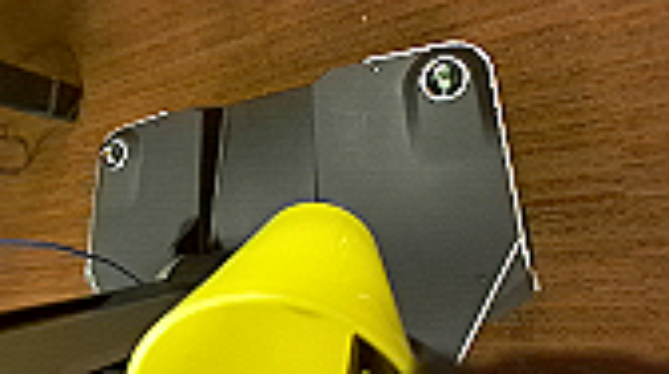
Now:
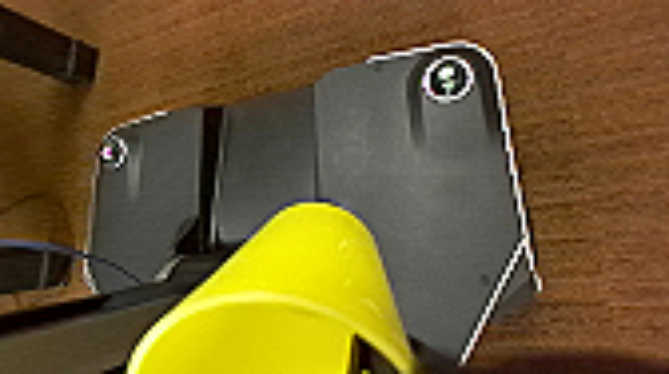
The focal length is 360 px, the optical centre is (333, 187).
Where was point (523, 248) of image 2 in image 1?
[519, 247]
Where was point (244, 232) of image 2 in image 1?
[244, 232]
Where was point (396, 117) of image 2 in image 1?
[393, 117]
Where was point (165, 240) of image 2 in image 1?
[165, 241]
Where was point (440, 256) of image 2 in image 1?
[436, 255]
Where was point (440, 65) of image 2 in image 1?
[435, 65]
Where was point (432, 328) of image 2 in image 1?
[429, 326]
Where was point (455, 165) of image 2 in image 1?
[452, 164]
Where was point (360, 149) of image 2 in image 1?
[357, 149]
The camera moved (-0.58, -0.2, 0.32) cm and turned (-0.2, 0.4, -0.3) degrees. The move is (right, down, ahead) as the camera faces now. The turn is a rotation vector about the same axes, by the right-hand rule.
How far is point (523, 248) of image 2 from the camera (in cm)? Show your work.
Same point in image 1: (519, 247)
Lens distortion: small
With the camera's turn undone = (519, 247) rotated by (0.2, -0.4, 0.3) degrees = (515, 246)
Shift in x = 515 - 523 = -8 px, too small to triangulate
Estimated depth ~ 37.6 cm
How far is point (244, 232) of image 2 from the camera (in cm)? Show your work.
Same point in image 1: (244, 232)
Lens distortion: small
With the camera's turn undone = (244, 232) rotated by (0.2, -0.4, 0.3) degrees = (241, 230)
Shift in x = 241 - 244 = -3 px, too small to triangulate
Estimated depth ~ 53.0 cm
